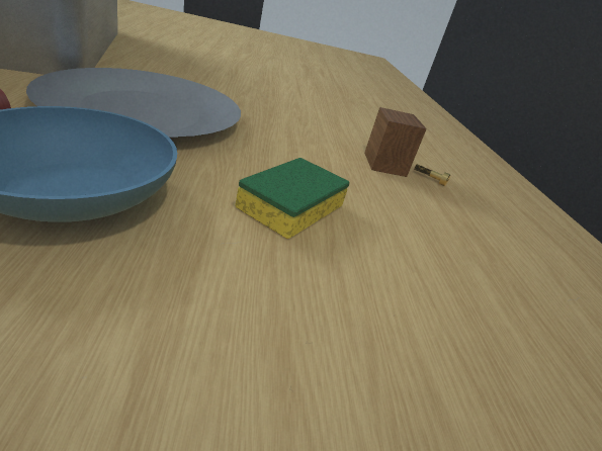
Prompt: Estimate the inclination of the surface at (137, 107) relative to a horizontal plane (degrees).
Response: 0

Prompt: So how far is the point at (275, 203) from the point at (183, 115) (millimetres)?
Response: 235

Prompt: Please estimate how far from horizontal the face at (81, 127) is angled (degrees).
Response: 56

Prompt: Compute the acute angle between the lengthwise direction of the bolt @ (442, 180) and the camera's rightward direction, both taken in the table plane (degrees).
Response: 34

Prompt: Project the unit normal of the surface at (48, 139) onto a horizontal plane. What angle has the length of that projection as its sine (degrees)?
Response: 44

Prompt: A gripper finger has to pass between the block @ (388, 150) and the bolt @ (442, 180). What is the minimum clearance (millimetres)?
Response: 11

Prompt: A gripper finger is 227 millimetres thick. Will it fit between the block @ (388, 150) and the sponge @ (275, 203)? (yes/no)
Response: No.

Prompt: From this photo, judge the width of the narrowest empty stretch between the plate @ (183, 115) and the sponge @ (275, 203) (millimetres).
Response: 95

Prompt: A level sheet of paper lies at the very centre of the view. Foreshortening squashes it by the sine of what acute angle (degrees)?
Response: 32

